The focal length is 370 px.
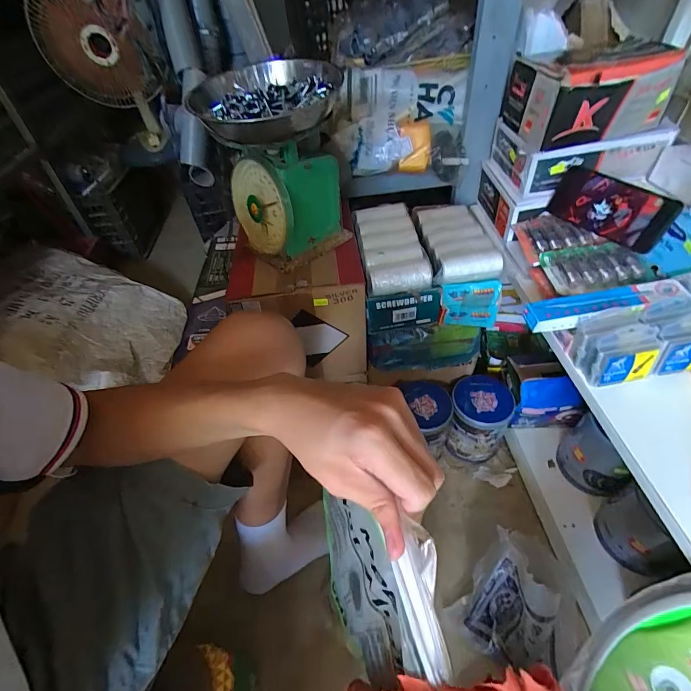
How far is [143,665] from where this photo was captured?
344 millimetres

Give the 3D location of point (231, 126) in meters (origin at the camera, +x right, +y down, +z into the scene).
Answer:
(-0.135, -0.259, 0.439)

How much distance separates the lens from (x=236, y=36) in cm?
58.8

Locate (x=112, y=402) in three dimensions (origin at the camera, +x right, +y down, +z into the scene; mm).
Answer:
(-210, 52, 335)

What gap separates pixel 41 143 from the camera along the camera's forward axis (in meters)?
1.128

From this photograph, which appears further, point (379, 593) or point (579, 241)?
point (579, 241)

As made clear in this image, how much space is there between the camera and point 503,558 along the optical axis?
56.0 centimetres

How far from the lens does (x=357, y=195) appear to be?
79.9 centimetres

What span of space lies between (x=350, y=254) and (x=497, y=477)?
1.751 ft

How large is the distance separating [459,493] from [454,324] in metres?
0.359

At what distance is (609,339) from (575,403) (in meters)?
0.248

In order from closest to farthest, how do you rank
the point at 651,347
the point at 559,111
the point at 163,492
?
the point at 163,492
the point at 651,347
the point at 559,111

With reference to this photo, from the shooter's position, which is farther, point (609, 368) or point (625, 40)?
point (625, 40)

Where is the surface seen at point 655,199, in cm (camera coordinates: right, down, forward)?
(42.7, -20.1, 51.1)

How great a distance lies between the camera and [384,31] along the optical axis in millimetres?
870

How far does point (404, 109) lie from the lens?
26.79 inches

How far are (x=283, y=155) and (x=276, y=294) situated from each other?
0.621ft

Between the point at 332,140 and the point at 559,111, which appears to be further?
the point at 332,140

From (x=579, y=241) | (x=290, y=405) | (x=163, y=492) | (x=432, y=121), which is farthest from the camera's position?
(x=432, y=121)

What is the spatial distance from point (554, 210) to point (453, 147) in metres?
0.231

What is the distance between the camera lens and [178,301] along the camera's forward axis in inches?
46.11

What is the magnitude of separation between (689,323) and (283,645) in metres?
0.730

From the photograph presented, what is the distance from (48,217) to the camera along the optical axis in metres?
1.303
